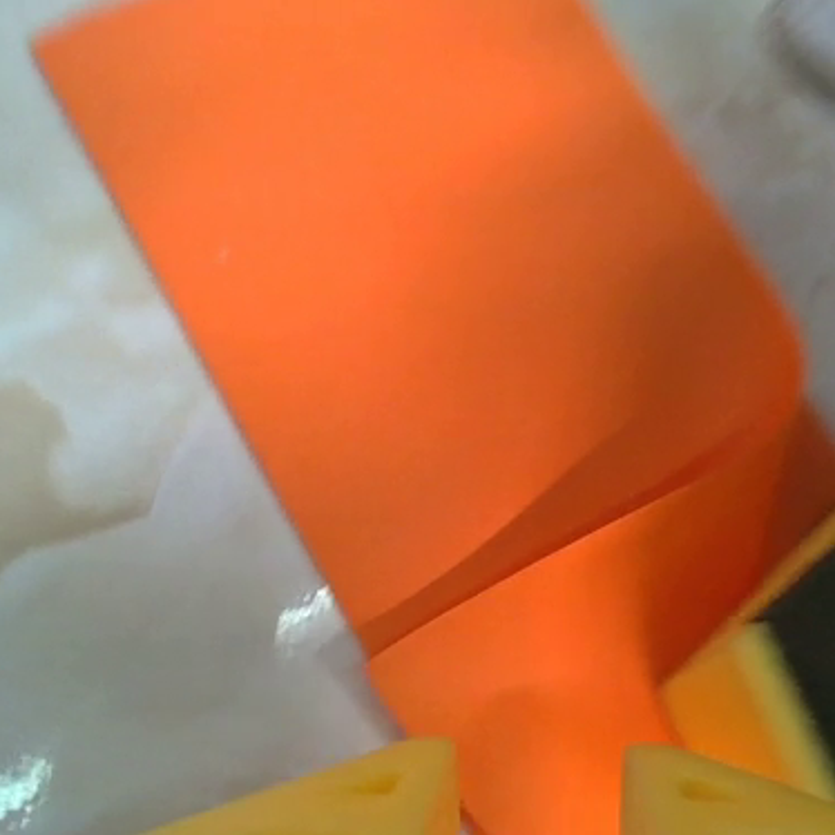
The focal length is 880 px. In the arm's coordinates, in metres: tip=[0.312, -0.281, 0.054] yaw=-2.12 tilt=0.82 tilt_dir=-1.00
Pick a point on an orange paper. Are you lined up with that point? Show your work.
Orange paper: pixel (501, 356)
Going straight down, the gripper lands at: (434, 761)
Gap right in the picture ≈ 0.009 m
Gap up in the picture ≈ 0.063 m
Picture right, in the arm's axes = (cos(yaw), sin(yaw)) = (cos(-2.12), sin(-2.12)) = (-0.522, -0.853)
Picture up, in the arm's axes = (-sin(yaw), cos(yaw)) = (0.853, -0.522)
Move = gap right × picture right + gap up × picture up = 0.009 × (-0.522, -0.853) + 0.063 × (0.853, -0.522) = (0.049, -0.041) m
New position = tip + move = (0.312, -0.281) + (0.049, -0.041) = (0.361, -0.322) m
Length of the move = √(0.049² + (-0.041)²) = 0.064 m
Lined up (within 0.02 m)? 0.064 ≥ 0.02, so no
